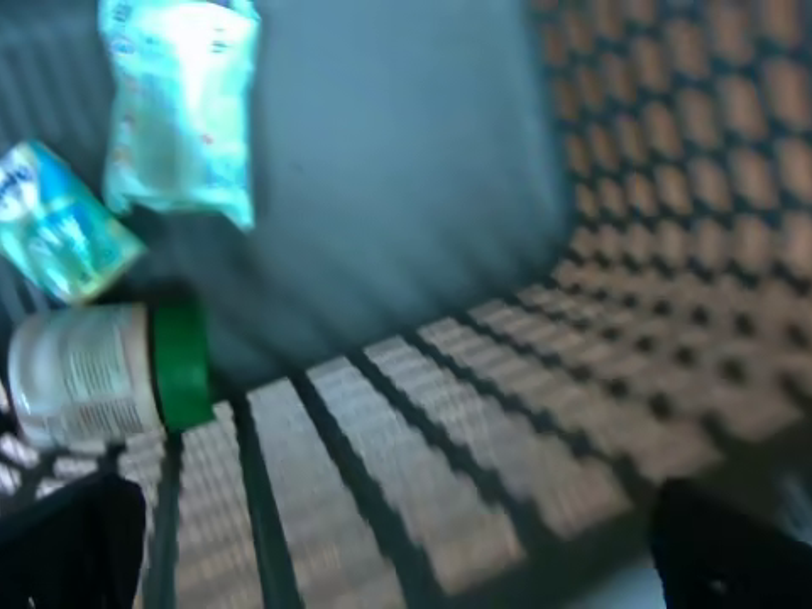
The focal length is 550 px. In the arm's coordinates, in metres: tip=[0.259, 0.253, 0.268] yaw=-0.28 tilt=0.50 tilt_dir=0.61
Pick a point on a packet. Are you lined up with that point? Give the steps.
Packet: pixel (29, 208)
Spot straight below the gripper: (262, 331)
Gap right in the picture ≈ -0.112 m
Gap up in the picture ≈ 0.065 m
Picture right, in the arm's axes = (cos(yaw), sin(yaw)) = (cos(-0.28), sin(-0.28)) = (0.961, -0.276)
Picture up, in the arm's axes = (-sin(yaw), cos(yaw)) = (0.276, 0.961)
Move = gap right × picture right + gap up × picture up = -0.112 × (0.961, -0.276) + 0.065 × (0.276, 0.961) = (-0.090, 0.093) m
Target = tip + move = (0.259, 0.253) + (-0.090, 0.093) = (0.169, 0.346) m
Length of the move = √((-0.090)² + 0.093²) = 0.129 m
Lined up (within 0.02 m)? 0.129 ≥ 0.02, so no
